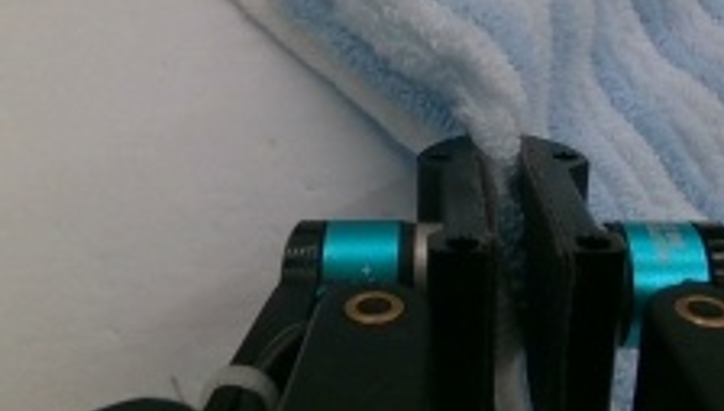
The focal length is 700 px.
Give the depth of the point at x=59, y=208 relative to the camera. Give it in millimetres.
It's 112 mm away.
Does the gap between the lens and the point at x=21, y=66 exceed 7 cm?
Yes
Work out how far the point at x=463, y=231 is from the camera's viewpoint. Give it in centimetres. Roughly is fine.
Depth: 8 cm.
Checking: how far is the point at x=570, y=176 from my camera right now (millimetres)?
90 mm, roughly.
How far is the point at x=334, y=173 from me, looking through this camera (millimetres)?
119 mm or so.
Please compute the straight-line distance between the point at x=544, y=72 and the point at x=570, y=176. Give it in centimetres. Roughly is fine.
About 3 cm.
